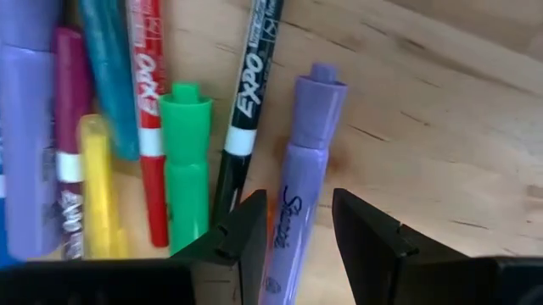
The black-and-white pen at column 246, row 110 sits 9.9 cm from the camera.
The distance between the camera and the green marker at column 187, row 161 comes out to 10.3 cm.
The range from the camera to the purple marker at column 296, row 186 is 10.5 cm.
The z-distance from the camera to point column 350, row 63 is 10.0 cm.
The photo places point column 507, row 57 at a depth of 9.8 cm.
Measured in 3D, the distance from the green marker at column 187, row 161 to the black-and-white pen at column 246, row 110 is 2.9 cm.
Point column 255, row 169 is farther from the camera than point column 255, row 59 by 2.6 cm.
